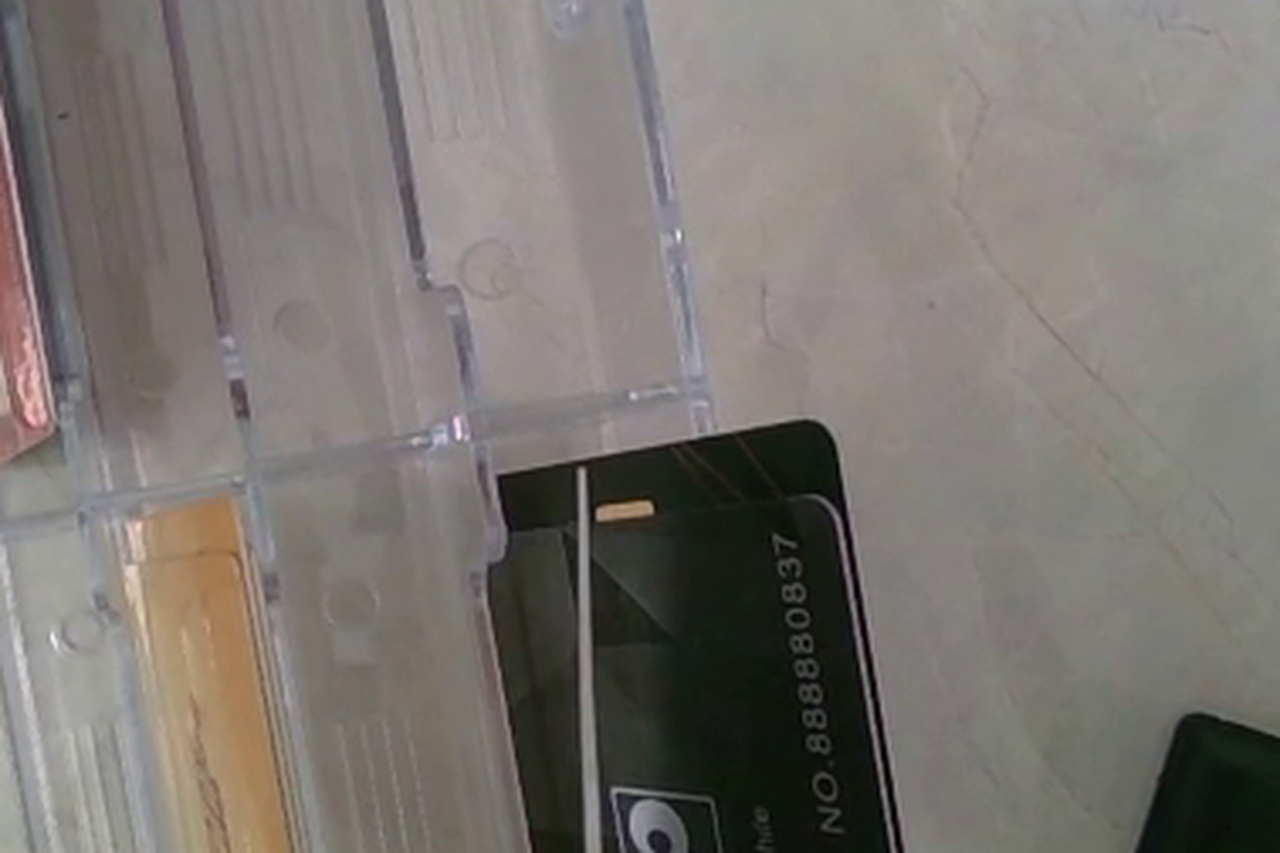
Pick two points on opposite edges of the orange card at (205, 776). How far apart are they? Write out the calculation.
Real size ≈ 1.9 cm
Endpoints: (163, 784), (277, 765)
Apparent size = √((277 - 163)² + (784 - 765)²) = 116 px
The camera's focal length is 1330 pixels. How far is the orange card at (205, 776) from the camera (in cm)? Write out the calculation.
Distance = focal length × real size / apparent size = 1330 × 1.9 / 116 = 21.8 cm
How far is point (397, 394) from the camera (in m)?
0.218
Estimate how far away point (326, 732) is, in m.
0.214
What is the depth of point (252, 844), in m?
0.214
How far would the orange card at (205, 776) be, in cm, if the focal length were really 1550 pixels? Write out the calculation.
Distance = focal length × real size / apparent size = 1550 × 1.9 / 116 = 25.4 cm
